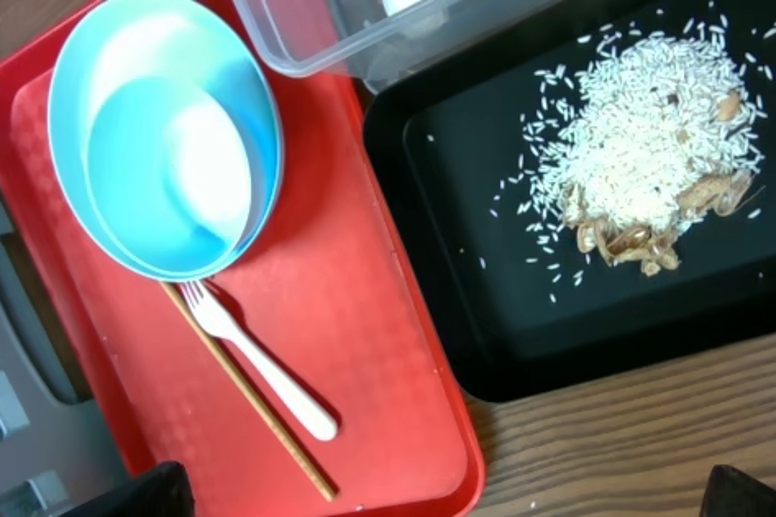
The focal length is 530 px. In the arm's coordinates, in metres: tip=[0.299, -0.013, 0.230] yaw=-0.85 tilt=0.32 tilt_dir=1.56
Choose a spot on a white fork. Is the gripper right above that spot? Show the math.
White fork: pixel (215, 320)
Spot straight below the gripper: (543, 271)
Error right in the picture ≈ -0.232 m
Error up in the picture ≈ -0.048 m
Picture right, in the arm's axes = (cos(yaw), sin(yaw)) = (cos(-0.85), sin(-0.85)) = (0.660, -0.751)
Picture up, in the arm's axes = (-sin(yaw), cos(yaw)) = (0.751, 0.660)
Move = error right × picture right + error up × picture up = -0.232 × (0.660, -0.751) + (-0.048) × (0.751, 0.660) = (-0.189, 0.143) m
Target = tip + move = (0.299, -0.013) + (-0.189, 0.143) = (0.110, 0.130) m
Length of the move = √((-0.189)² + 0.143²) = 0.237 m
Lined up (within 0.02 m)? 0.237 ≥ 0.02, so no
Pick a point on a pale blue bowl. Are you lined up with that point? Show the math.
Pale blue bowl: pixel (140, 40)
Spot straight below the gripper: (543, 271)
Error right in the picture ≈ -0.263 m
Error up in the picture ≈ 0.142 m
Picture right, in the arm's axes = (cos(yaw), sin(yaw)) = (cos(-0.85), sin(-0.85)) = (0.660, -0.751)
Picture up, in the arm's axes = (-sin(yaw), cos(yaw)) = (0.751, 0.660)
Move = error right × picture right + error up × picture up = -0.263 × (0.660, -0.751) + 0.142 × (0.751, 0.660) = (-0.067, 0.291) m
Target = tip + move = (0.299, -0.013) + (-0.067, 0.291) = (0.232, 0.278) m
Length of the move = √((-0.067)² + 0.291²) = 0.299 m
Lined up (within 0.02 m)? 0.299 ≥ 0.02, so no
